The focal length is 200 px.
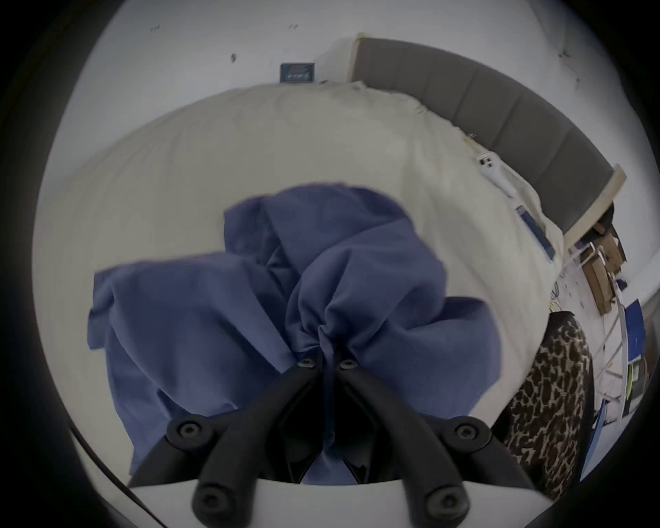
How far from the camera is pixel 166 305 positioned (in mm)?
129

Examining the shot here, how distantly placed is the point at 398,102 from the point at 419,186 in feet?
1.707

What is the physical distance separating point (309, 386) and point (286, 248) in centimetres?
10.6

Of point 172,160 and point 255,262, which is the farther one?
point 172,160

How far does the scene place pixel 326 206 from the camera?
0.547 feet

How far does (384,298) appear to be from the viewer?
110 millimetres

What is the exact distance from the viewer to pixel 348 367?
8.3 centimetres

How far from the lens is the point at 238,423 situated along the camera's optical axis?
0.045 m

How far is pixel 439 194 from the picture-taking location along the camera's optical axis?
0.259 m

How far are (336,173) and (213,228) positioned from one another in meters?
0.168

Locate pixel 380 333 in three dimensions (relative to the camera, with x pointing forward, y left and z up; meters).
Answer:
(0.108, -0.029, -0.040)

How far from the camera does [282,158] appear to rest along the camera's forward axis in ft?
0.826

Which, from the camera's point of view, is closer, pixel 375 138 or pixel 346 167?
pixel 346 167

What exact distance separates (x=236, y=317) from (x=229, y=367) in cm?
3.8

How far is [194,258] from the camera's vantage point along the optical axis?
152 millimetres

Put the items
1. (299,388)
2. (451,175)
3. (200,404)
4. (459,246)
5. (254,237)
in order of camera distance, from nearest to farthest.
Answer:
(299,388) → (200,404) → (254,237) → (459,246) → (451,175)

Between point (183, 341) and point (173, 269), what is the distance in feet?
0.214

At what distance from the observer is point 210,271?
0.434ft

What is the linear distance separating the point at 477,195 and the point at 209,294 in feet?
1.410

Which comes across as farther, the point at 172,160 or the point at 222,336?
the point at 172,160

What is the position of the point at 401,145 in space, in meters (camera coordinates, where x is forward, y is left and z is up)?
(0.319, -0.137, 0.229)

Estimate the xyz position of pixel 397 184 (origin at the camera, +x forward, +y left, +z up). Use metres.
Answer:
(0.253, -0.096, 0.113)

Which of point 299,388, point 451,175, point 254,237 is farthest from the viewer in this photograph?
point 451,175
